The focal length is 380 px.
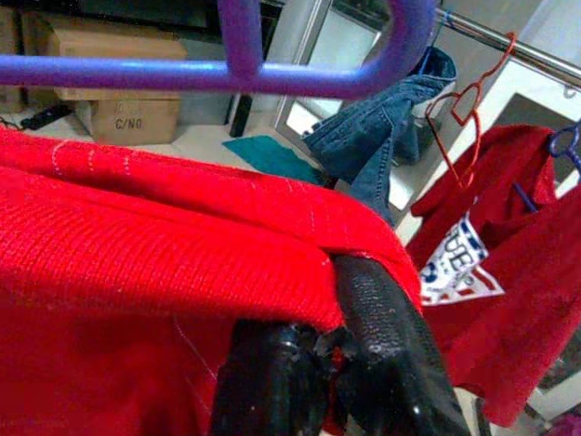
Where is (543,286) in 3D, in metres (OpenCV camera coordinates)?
(0.304, 0.083, 0.447)

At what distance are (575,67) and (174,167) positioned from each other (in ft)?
1.921

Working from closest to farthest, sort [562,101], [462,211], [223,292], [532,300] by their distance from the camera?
1. [223,292]
2. [532,300]
3. [462,211]
4. [562,101]

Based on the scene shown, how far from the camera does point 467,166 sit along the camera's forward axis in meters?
0.638

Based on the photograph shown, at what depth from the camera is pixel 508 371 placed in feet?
1.530

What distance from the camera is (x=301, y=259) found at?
64 mm

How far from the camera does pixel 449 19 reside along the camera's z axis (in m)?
0.564

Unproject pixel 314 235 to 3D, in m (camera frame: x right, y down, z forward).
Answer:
(0.004, 0.003, 0.067)

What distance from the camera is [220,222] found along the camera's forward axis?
0.212ft

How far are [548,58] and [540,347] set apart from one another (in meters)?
0.369

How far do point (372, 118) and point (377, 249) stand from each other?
506 millimetres

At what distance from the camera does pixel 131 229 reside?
6.0 centimetres

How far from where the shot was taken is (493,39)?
0.530 meters

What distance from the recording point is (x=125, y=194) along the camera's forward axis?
0.222 ft

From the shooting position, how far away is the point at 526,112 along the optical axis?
0.989 metres

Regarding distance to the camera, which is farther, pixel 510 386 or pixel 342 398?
pixel 510 386

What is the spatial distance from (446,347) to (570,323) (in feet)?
0.526

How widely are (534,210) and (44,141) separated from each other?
1.924 feet

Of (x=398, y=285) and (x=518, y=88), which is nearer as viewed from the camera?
(x=398, y=285)

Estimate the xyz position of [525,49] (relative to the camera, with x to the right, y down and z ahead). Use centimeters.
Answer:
(32.0, -22.9, 50.4)

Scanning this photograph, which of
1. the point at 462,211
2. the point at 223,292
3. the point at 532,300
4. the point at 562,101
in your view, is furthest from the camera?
the point at 562,101

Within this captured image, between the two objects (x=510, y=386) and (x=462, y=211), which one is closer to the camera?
(x=510, y=386)

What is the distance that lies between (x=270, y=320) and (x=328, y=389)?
1.6 centimetres
